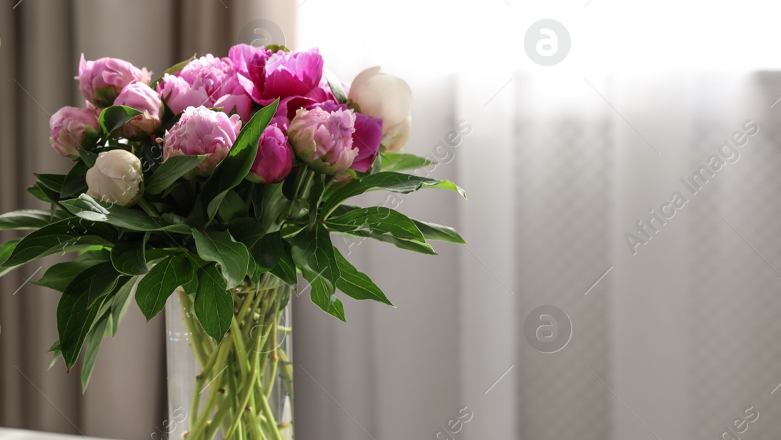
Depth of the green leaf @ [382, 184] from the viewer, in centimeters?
approx. 117 centimeters
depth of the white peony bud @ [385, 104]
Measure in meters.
approx. 1.20 meters
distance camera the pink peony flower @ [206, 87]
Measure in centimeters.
approx. 117 centimeters
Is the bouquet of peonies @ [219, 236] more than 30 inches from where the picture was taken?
yep
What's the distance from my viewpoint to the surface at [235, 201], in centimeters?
approx. 114 centimeters
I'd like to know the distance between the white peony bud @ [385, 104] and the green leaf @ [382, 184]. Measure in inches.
approx. 3 inches
